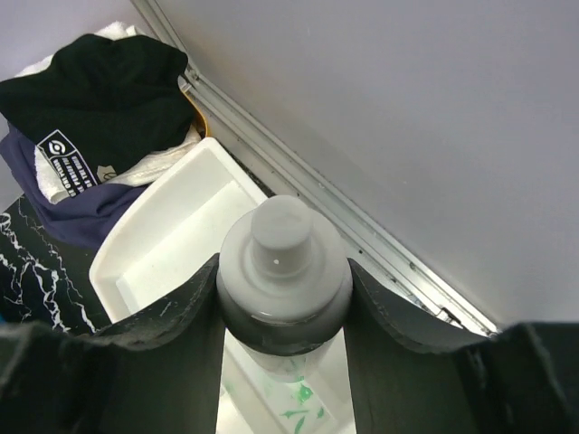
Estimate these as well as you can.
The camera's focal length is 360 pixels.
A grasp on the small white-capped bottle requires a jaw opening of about 4.6 cm.
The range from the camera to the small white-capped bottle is 10.2 cm.
